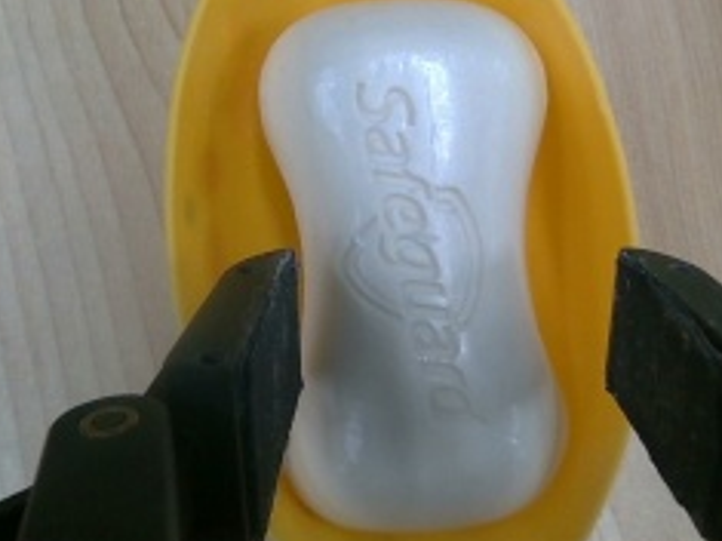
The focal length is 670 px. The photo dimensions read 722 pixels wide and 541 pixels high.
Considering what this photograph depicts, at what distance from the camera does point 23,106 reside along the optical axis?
16.1 centimetres

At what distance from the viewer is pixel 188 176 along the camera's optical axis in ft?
0.354

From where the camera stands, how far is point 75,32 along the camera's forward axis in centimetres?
16.2

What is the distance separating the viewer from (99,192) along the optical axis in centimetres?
16.1

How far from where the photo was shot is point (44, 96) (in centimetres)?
16.1

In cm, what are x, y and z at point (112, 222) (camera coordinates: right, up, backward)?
(-5.8, 1.1, -16.2)

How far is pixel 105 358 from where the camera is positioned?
162 millimetres

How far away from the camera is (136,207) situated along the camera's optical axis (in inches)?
6.34

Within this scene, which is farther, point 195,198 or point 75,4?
point 75,4

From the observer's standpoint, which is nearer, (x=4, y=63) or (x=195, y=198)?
(x=195, y=198)

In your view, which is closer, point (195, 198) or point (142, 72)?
point (195, 198)

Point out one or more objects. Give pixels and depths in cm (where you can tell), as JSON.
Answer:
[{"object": "oval yellow dish", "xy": [216, 130], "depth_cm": 10.6}, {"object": "white soap bar", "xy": [422, 268]}]

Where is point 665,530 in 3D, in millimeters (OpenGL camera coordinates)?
(75, -64, -159)

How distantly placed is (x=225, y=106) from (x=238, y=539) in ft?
0.213

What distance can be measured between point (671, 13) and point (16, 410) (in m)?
0.185

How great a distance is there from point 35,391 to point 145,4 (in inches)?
3.75

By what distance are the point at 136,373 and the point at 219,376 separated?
4.00 inches

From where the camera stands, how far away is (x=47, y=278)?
16.2cm
